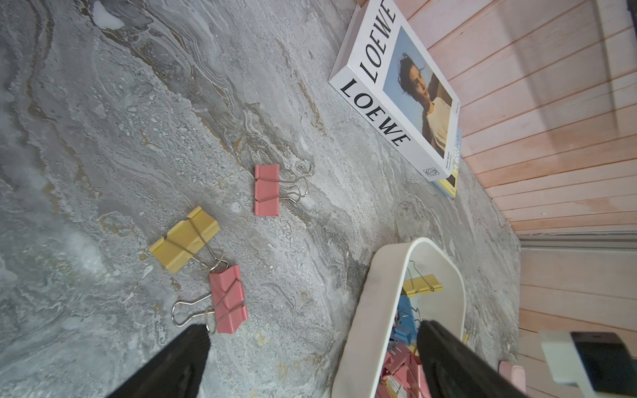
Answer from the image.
To make the marble as far from the camera as the white LOEWE book, which way would the marble need to move, toward the camera or away from the camera?
Answer: Away from the camera
Viewed upside down, would the white LOEWE book look lower in the photo than the yellow clip at pixel (x=182, y=238)?
Answer: Yes
Would the left arm have the shorter reach to the marble, if arms stood at the photo's left and right edges?
Answer: Yes
After a horizontal flip of the picture, which one should I tell a viewer is the rightmost, the marble or the white LOEWE book?
Answer: The marble
To slide the pink clip at pixel (x=229, y=296) until it touches the white LOEWE book, which way, right or left, must the pink clip at pixel (x=229, y=296) be pushed as seen in the image?
Answer: Right
